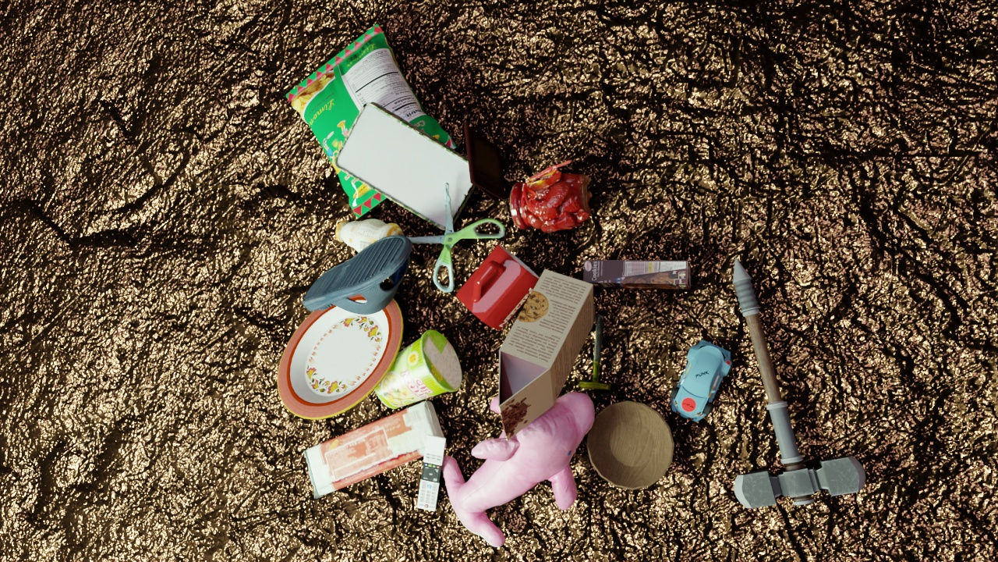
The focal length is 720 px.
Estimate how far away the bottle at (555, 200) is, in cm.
102.8
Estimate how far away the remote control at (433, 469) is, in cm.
105.3
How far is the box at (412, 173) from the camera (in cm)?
108.9
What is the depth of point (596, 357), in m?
1.003
